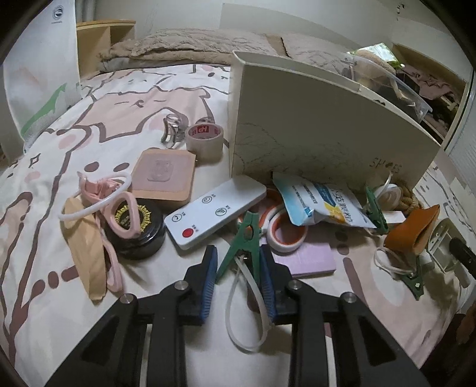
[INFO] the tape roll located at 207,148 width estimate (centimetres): 4
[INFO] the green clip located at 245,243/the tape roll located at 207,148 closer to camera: green clip
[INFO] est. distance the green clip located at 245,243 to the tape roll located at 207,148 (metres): 0.12
